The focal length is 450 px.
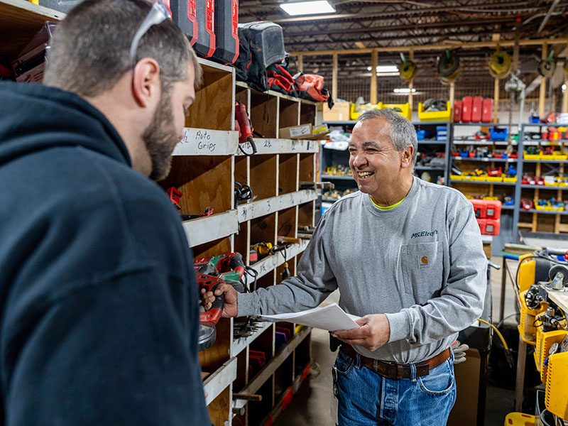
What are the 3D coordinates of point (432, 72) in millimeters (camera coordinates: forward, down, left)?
(14234, -4417, -4686)

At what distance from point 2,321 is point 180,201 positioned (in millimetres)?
1593

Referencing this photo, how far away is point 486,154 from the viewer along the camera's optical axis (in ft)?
27.1

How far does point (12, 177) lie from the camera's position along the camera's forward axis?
544 mm

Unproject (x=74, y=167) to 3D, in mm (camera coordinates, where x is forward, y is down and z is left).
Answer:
(546, -55, 253)

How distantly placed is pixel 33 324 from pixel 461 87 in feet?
55.6

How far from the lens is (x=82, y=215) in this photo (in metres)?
0.52

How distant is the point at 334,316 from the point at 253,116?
174 cm

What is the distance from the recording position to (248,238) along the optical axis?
8.00 ft

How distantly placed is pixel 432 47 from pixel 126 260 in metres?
9.17

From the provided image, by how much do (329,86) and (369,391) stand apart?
46.9 feet

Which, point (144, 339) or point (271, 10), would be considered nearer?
point (144, 339)

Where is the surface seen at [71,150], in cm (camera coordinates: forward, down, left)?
(57, -8, 27)

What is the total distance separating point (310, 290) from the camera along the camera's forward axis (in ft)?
6.38

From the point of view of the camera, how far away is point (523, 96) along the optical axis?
756cm

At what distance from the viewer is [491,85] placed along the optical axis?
15.3 metres

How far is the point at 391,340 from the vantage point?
61.4 inches

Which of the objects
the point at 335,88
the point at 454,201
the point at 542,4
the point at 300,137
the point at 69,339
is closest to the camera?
the point at 69,339

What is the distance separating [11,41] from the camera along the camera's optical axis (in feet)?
4.37

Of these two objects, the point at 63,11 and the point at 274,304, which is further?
the point at 274,304

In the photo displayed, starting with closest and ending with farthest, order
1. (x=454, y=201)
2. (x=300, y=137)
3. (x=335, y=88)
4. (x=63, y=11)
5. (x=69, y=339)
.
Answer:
(x=69, y=339) → (x=63, y=11) → (x=454, y=201) → (x=300, y=137) → (x=335, y=88)

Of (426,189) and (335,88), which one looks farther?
(335,88)

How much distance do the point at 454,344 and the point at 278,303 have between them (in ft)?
2.85
